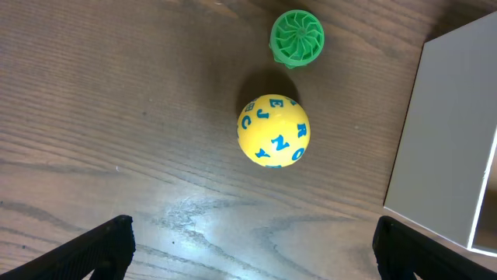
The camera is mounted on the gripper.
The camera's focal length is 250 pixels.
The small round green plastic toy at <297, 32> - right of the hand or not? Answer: Yes.
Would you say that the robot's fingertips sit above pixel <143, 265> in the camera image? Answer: Yes.
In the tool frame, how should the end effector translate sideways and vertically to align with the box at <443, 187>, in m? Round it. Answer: Right 0.16 m, then down 0.05 m.
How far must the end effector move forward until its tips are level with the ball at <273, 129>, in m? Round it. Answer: ~0.11 m.
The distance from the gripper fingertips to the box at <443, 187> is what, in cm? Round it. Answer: ~19 cm.
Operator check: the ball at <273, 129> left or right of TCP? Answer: Right.
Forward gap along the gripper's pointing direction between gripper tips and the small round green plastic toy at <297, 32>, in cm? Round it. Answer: ~19 cm.
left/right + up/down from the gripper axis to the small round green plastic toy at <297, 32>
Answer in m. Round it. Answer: Right 0.04 m, then up 0.06 m.
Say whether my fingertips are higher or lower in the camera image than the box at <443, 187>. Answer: Lower.
